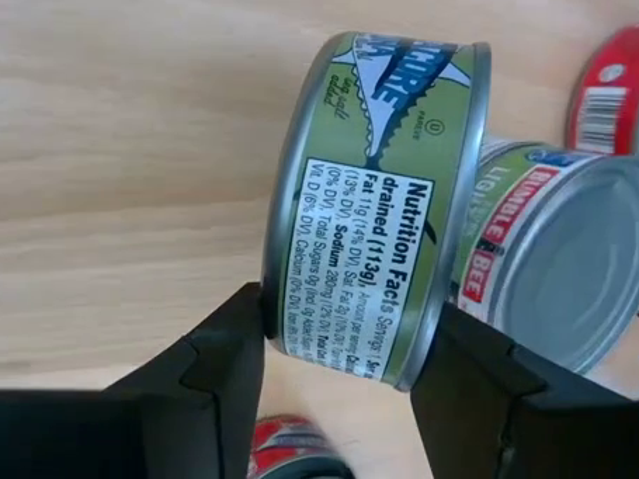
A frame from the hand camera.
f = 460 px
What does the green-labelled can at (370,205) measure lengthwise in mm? Approximately 70 mm.
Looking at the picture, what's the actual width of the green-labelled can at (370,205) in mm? Approximately 35 mm.
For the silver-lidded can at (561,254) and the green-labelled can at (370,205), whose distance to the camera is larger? The silver-lidded can.
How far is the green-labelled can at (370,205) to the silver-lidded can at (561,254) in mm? Approximately 87 mm.
